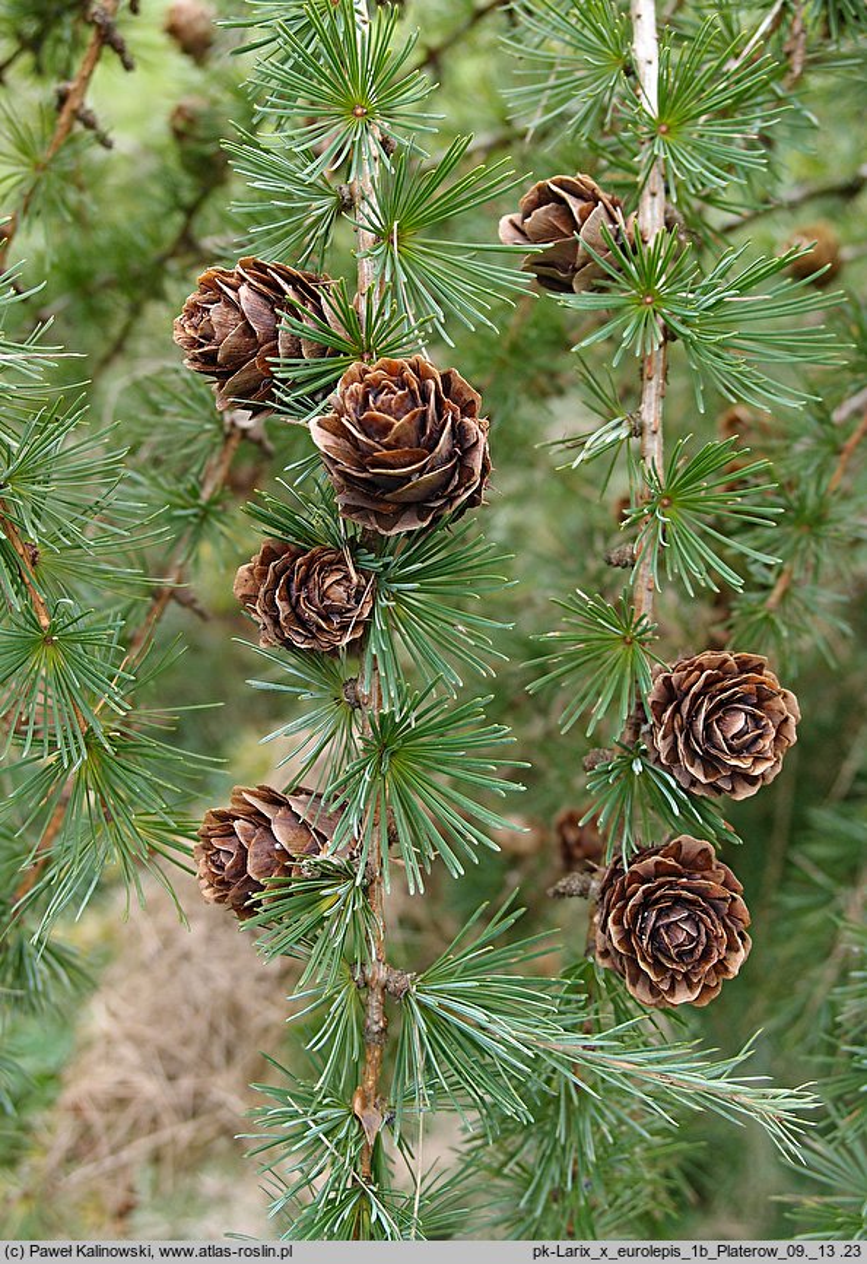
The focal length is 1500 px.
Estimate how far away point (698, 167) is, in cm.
27.6
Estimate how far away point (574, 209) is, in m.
0.274
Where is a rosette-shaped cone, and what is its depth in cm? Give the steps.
Location: (403, 444)
Edges: (356, 364), (444, 514)
Size in the image = √((444 − 356)² + (514 − 364)²) = 174 px
True size ≈ 2.8 cm
Depth = focal length × true size ÷ size in the image = 1500 × 2.8 ÷ 174 = 24.1 cm
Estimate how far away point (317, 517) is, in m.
0.262
